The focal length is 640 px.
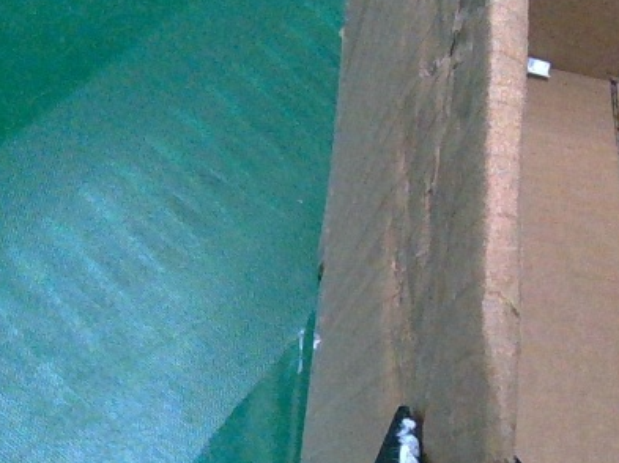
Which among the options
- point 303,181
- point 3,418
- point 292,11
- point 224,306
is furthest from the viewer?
point 292,11

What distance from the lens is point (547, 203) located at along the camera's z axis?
305mm

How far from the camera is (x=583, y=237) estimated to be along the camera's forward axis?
0.993 ft

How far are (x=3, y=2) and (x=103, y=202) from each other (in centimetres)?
11.5

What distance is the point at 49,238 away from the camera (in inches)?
11.02

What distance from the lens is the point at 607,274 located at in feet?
0.974

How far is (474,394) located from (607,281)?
0.257 metres

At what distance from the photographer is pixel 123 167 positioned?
0.982 feet

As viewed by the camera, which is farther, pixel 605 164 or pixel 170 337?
pixel 605 164

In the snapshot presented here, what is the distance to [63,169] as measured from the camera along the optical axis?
0.295m

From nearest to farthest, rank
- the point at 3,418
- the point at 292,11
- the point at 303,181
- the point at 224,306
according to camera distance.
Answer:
the point at 3,418 → the point at 224,306 → the point at 303,181 → the point at 292,11

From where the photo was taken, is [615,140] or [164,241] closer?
[164,241]

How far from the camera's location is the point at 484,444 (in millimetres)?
68

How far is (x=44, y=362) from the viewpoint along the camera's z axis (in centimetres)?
25.7

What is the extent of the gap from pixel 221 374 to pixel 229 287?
1.52 inches

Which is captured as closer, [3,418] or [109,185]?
[3,418]

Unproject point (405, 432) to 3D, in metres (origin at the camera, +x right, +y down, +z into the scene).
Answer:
(0.013, 0.027, 0.081)

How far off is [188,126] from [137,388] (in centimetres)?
12.6

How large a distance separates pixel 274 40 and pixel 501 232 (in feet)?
0.959

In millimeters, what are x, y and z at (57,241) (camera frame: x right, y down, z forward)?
(-105, 5, 280)

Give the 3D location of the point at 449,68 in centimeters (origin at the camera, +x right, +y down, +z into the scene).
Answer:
(2.2, -2.5, 9.7)

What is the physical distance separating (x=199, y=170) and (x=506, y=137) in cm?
24.2

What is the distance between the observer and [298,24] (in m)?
0.350
